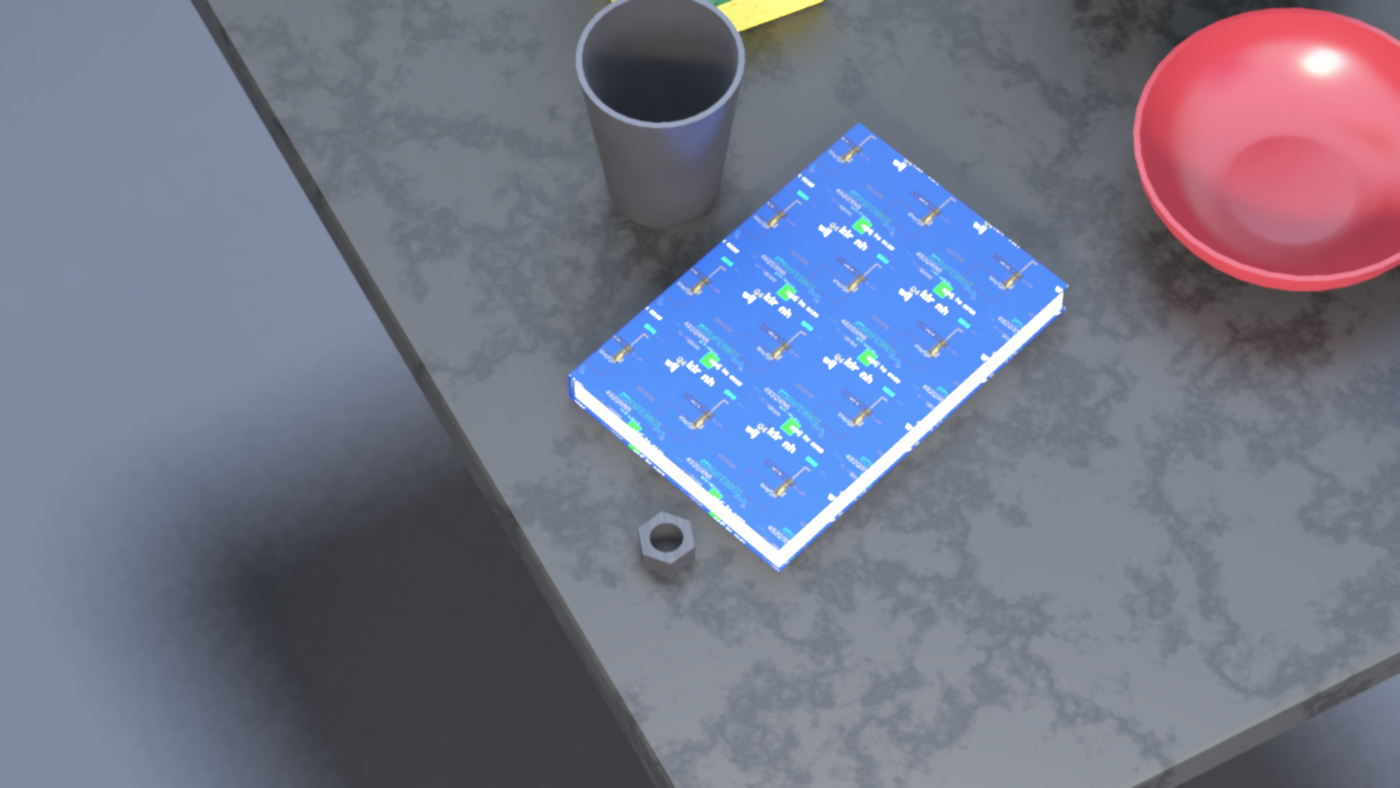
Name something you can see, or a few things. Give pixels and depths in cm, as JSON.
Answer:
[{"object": "cup", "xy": [661, 85], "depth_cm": 219.7}, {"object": "nut", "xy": [663, 529], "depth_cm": 210.1}]

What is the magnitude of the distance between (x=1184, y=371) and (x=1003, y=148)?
161mm

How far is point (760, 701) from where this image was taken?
2.060 meters

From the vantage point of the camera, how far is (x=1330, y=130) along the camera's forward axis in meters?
2.223

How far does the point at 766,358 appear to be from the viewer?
2134mm

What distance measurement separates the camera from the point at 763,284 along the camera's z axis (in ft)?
7.077

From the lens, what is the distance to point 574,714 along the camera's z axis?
2919mm

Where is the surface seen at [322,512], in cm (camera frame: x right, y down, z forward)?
(-26.5, 8.3, 300.3)

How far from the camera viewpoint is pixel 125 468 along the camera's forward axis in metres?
3.022

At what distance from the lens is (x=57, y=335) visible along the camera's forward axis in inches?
121.27

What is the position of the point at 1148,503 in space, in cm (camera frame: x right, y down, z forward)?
(22.2, 5.4, 211.5)

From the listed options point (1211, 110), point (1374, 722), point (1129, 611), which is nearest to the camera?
point (1129, 611)

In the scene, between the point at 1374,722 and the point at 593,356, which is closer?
the point at 593,356

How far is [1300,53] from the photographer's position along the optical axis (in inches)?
87.58

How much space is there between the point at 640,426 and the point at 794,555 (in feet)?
0.327

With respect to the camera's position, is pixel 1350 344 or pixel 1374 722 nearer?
pixel 1350 344

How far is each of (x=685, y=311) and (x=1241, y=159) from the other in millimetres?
306

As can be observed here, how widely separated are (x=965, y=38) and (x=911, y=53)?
0.030 m
